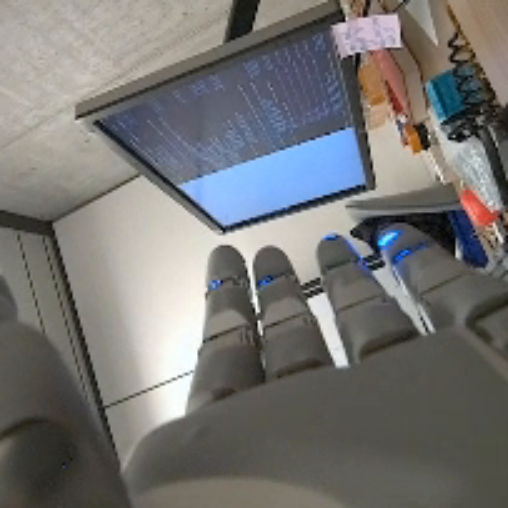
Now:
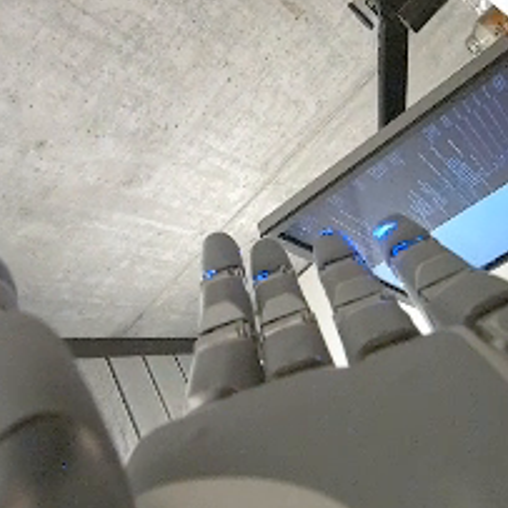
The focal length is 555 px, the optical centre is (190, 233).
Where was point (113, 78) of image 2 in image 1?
out of view
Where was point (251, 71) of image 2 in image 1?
out of view
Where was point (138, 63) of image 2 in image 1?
out of view
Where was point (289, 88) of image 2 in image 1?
out of view
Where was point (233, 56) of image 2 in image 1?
out of view
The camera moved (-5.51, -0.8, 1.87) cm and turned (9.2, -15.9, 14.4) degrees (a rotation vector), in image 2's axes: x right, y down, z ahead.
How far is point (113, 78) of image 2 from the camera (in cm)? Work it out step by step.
Match in image 1: out of view, so can't triangulate
Depth ≈ 123.7 cm
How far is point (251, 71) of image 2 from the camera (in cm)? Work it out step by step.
Match in image 1: out of view, so can't triangulate
Depth ≈ 143.5 cm
